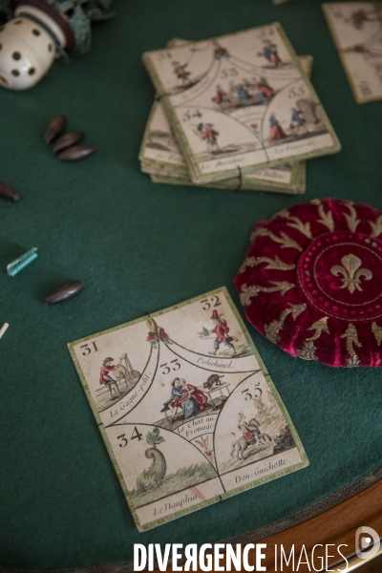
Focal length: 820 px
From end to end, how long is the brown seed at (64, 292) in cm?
The object referred to as the brown seed at (64, 292) is roughly 2.4 cm long.
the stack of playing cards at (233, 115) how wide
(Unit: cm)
In reality, the stack of playing cards at (233, 115) is 11.3 cm wide.
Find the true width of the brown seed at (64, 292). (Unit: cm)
Edge to edge, the brown seed at (64, 292) spans 0.9 cm.
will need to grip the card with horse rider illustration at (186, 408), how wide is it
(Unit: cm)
From the image, the width of the card with horse rider illustration at (186, 408) is estimated at 10.0 cm.
